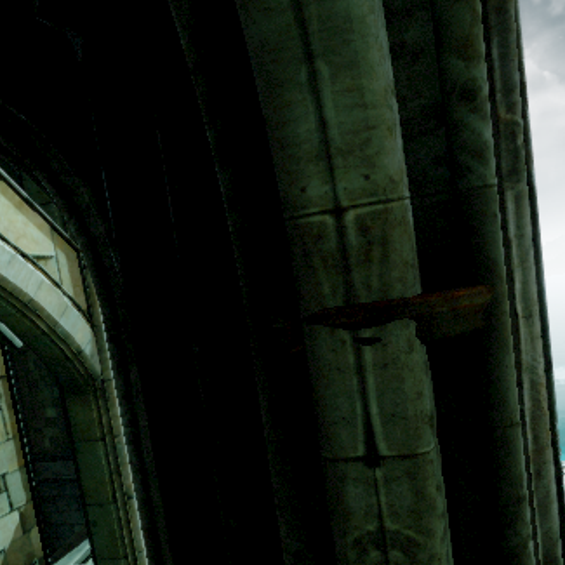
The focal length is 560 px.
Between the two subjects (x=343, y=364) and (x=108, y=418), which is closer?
(x=343, y=364)

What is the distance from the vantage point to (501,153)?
5.21 ft

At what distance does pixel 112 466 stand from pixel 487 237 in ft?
25.8

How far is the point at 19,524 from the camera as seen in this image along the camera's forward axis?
11412 mm

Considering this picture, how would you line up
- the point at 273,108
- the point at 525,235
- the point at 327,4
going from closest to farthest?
the point at 327,4, the point at 273,108, the point at 525,235

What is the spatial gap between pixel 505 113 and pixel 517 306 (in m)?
0.54

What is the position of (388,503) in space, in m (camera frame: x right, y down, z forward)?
(0.27, 0.56, 1.33)

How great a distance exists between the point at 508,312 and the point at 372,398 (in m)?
0.43

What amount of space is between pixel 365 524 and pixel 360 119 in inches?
38.8

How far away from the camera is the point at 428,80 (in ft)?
4.59

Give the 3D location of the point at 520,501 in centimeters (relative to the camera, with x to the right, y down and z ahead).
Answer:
(64, 58, 138)

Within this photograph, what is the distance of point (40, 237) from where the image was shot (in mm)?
7636

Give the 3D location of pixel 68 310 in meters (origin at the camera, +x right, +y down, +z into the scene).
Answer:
(-2.87, 0.43, 7.80)

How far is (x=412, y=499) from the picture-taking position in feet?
4.31

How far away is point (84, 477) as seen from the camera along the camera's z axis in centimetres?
819

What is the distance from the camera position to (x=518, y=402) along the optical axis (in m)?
1.53

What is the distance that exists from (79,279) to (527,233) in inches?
294

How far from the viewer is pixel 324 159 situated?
4.37 feet

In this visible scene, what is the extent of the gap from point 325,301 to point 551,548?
3.56ft

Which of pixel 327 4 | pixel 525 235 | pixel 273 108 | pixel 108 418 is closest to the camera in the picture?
pixel 327 4

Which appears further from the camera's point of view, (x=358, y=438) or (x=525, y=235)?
(x=525, y=235)

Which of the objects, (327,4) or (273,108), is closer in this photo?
(327,4)

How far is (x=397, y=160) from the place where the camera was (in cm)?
131
